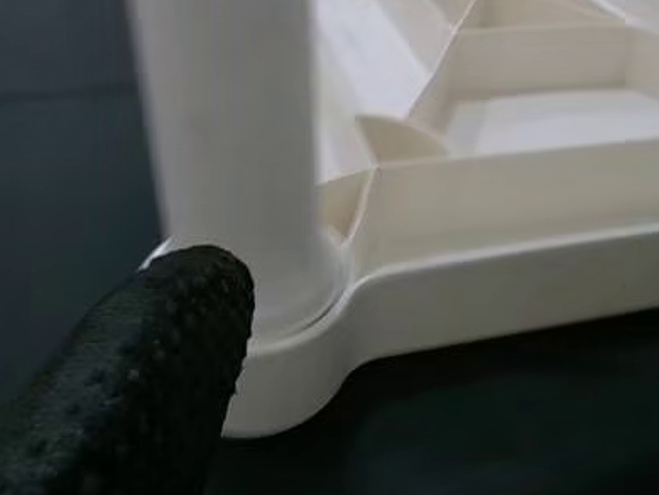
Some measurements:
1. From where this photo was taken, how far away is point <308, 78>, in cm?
14.3 centimetres
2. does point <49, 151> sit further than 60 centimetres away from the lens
No
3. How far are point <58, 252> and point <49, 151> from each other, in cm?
7.5 centimetres
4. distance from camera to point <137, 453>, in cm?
6.8 centimetres
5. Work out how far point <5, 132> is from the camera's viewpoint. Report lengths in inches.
12.6 inches
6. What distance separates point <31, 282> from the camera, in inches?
9.5 inches
